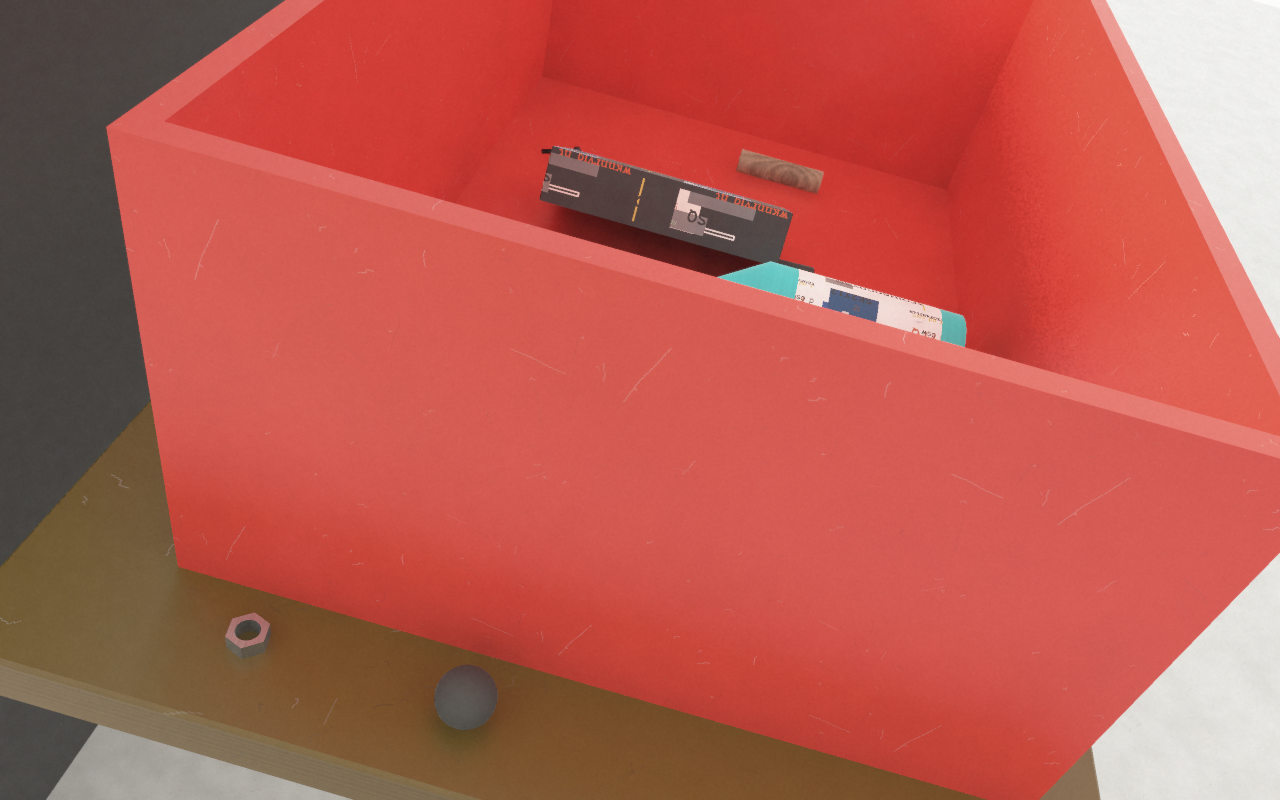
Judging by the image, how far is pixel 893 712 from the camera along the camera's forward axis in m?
0.424

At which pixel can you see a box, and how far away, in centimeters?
[665, 205], 66.3 centimeters

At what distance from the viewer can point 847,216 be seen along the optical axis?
0.821 m

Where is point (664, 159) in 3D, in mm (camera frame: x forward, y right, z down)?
(830, 20, -199)

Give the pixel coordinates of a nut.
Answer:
(246, 626)

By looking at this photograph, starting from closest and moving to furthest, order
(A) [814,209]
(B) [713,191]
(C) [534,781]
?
(C) [534,781], (B) [713,191], (A) [814,209]

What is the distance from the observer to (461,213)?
0.316m

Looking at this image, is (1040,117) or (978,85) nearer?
(1040,117)

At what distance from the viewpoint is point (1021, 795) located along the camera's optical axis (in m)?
0.444

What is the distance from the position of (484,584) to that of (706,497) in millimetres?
114

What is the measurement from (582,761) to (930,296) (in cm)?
47.1

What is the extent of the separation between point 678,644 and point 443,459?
0.129 metres

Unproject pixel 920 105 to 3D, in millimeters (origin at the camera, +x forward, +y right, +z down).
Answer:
(852, 239, -250)

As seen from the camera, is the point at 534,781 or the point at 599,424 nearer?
the point at 599,424

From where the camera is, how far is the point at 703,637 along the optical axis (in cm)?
41.6

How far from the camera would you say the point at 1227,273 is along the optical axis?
39.4 cm

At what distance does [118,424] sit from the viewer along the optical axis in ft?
3.048

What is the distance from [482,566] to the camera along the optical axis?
414 millimetres

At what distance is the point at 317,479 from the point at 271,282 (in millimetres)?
93
